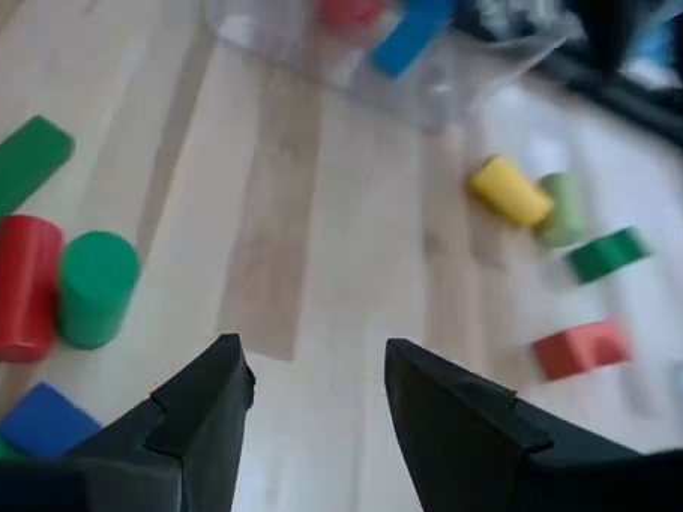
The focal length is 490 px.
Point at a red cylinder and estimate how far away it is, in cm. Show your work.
Location: (17, 314)
Edges: (11, 360), (35, 218)
Apparent span = √((35 − 11)² + (360 − 218)²) = 144 px
True span ≈ 6.2 cm
Depth = focal length × true span ÷ apparent span = 490 × 6.2 ÷ 144 = 21.1 cm
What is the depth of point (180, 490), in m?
0.055
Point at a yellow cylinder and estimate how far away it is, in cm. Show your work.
Location: (514, 197)
Edges: (481, 168), (542, 220)
Apparent span = √((542 − 481)² + (220 − 168)²) = 80 px
True span ≈ 6.3 cm
Depth = focal length × true span ÷ apparent span = 490 × 6.3 ÷ 80 = 38.6 cm
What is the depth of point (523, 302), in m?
0.362
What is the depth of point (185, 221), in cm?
27.9
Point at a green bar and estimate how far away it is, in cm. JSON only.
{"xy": [3, 179], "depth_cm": 23.3}
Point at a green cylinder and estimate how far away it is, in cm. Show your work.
Location: (101, 260)
Edges: (62, 286), (131, 295)
Apparent span = √((131 − 62)² + (295 − 286)²) = 70 px
True span ≈ 2.5 cm
Depth = focal length × true span ÷ apparent span = 490 × 2.5 ÷ 70 = 17.5 cm
